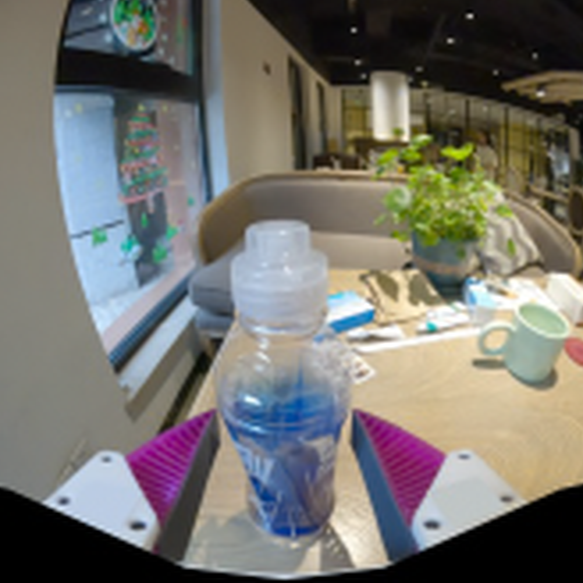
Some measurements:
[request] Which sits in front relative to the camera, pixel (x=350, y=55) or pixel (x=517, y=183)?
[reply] Pixel (x=517, y=183) is nearer.
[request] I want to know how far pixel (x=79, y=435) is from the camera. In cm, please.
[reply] Roughly 60.9 cm.
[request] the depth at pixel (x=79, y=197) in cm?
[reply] 81.5 cm.
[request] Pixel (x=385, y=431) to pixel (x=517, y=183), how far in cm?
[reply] That's roughly 430.1 cm.
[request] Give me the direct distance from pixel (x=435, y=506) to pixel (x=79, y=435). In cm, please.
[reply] My estimate is 87.0 cm.
